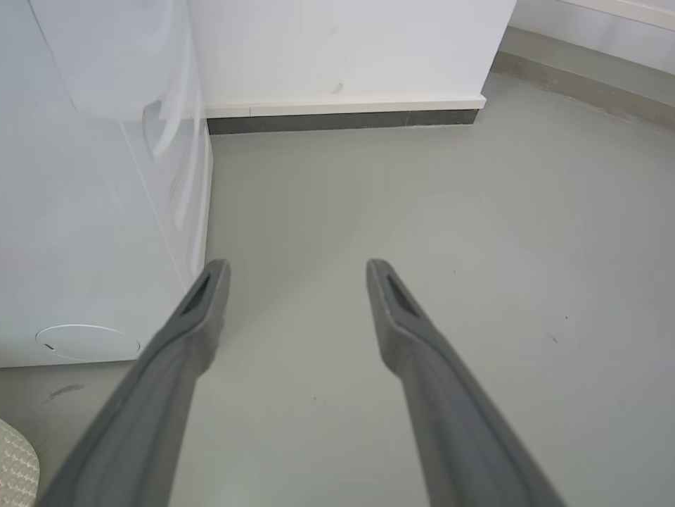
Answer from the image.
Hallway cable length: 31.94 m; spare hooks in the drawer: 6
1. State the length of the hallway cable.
31.94 m
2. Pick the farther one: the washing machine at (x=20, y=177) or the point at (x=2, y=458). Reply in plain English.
The point at (x=2, y=458) is the more distant one.
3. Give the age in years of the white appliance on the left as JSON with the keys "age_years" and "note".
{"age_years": null, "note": "The photo can't show how old the appliance is."}
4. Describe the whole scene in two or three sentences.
Two grey gripper fingers reach in from the bottom over a smooth, mostly bare grey floor. A glossy white appliance stands on the left, and a white wall with a dark strip along its base is at the back. A woven, cream-coloured object is partly visible in the lower left corner.
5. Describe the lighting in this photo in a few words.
Bright, soft and even
